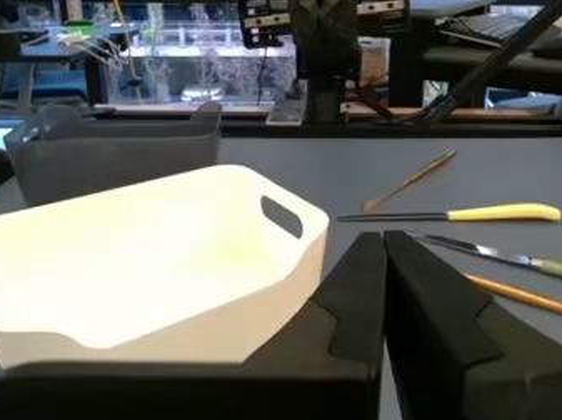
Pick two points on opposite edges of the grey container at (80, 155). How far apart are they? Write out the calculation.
Actual size ≈ 21.2 cm
Opposite edges: (12, 162), (220, 116)
Size in pixels = √((220 − 12)² + (162 − 116)²) = 213 px
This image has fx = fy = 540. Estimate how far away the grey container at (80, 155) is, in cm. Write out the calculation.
Depth = focal length × actual size ÷ size in pixels = 540 × 21.2 ÷ 213 = 53.7 cm
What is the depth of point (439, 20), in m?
1.12
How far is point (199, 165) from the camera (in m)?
0.52
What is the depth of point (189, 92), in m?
3.20
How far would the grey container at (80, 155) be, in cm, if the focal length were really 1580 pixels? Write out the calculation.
Depth = focal length × actual size ÷ size in pixels = 1580 × 21.2 ÷ 213 = 157.3 cm
